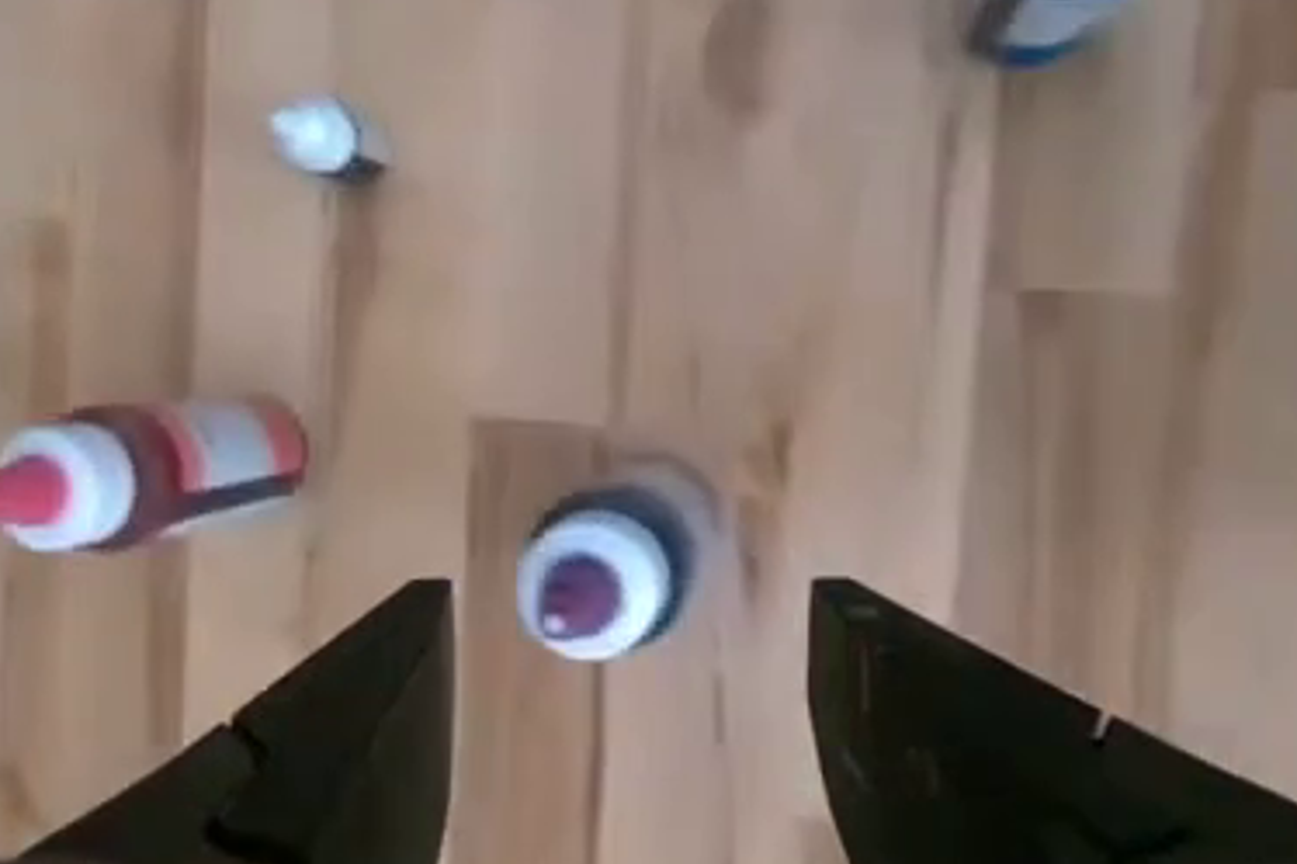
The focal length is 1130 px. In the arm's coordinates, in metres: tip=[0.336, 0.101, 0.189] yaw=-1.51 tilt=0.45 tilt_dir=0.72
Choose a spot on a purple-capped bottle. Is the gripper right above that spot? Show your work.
Purple-capped bottle: pixel (605, 577)
Going straight down, the gripper lands at: (787, 497)
Offset right in the picture: about -0.026 m
Offset up in the picture: about -0.008 m
Picture right, in the arm's axes = (cos(yaw), sin(yaw)) = (cos(-1.51), sin(-1.51)) = (0.061, -0.998)
Picture up, in the arm's axes = (-sin(yaw), cos(yaw)) = (0.998, 0.061)
Move = offset right * picture right + offset up * picture up = -0.026 * (0.061, -0.998) + (-0.008) * (0.998, 0.061) = (-0.010, 0.025) m
Target = tip + move = (0.336, 0.101) + (-0.010, 0.025) = (0.326, 0.126) m
Length of the move = sqrt((-0.010)^2 + 0.025^2) = 0.027 m
Lined up (within 0.02 m)? 0.027 >= 0.02, so no
